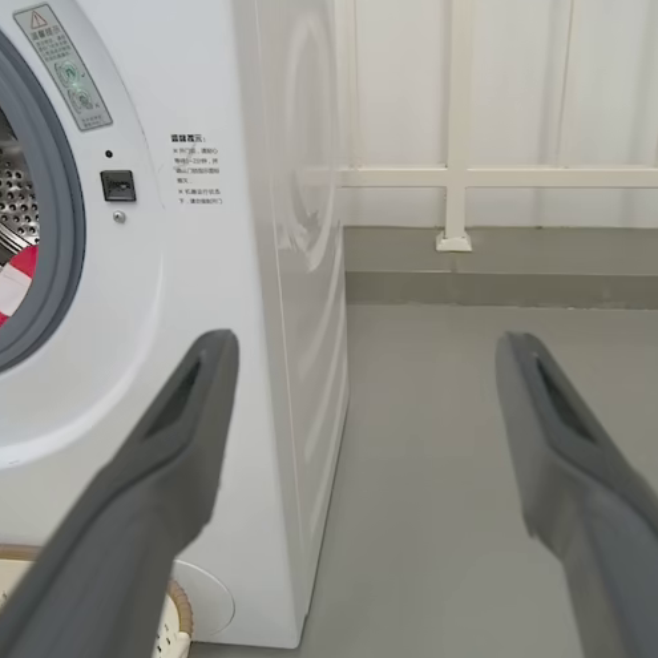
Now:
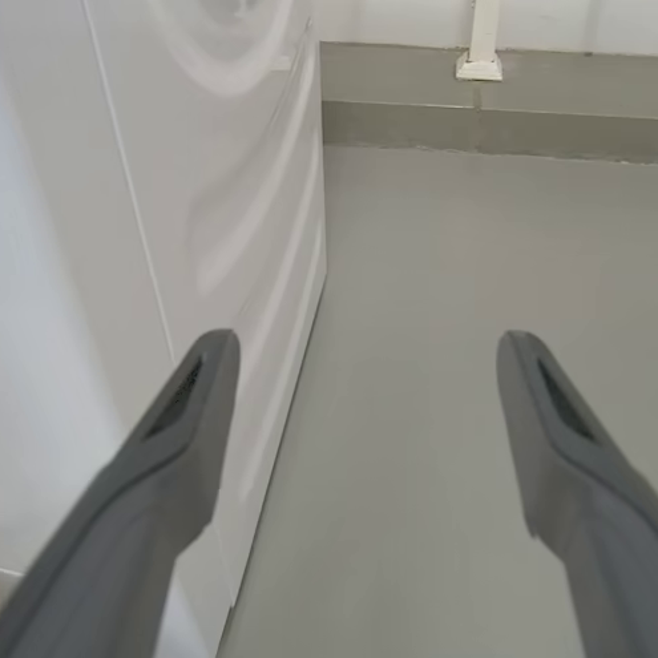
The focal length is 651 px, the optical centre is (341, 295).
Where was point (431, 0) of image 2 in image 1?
[414, 195]
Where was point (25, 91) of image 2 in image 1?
[263, 271]
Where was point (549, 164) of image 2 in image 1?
[514, 312]
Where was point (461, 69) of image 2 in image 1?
[440, 244]
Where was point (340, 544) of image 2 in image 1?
[377, 576]
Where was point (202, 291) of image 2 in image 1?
[300, 377]
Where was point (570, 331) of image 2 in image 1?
hidden
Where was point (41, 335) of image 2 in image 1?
[246, 382]
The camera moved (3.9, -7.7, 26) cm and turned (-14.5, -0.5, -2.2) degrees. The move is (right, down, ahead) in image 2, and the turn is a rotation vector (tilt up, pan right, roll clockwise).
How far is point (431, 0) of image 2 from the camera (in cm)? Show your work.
Match in image 1: (414, 195)
Lens distortion: small
With the camera's turn undone = (414, 195) rotated by (14.5, 0.5, 2.2) degrees = (433, 19)
Disparity in y = 19 - 0 = 19 px
Pixels from centre = 19 - 295 = -276 px
Depth = (focal length * move down - pixels from centre * move ahead) / disparity = (651 * (-7.7) - (-276) * 26) / 19 = (-5012.7 - (-7176)) / 19 = 2163.3 / 19 = 113.9 cm
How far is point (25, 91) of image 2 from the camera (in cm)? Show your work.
Match in image 1: (263, 271)
Lens distortion: small
With the camera's turn undone = (263, 271) rotated by (14.5, 0.5, 2.2) degrees = (270, 98)
Disparity in x = 270 - 25 = 245 px
Pixels from centre = 270 - 341 = -71 px
Depth = (focal length * move right - pixels from centre * move ahead) / disparity = (651 * 3.9 - (-71) * 26) / 245 = (2538.9 - (-1846)) / 245 = 4384.9 / 245 = 17.9 cm
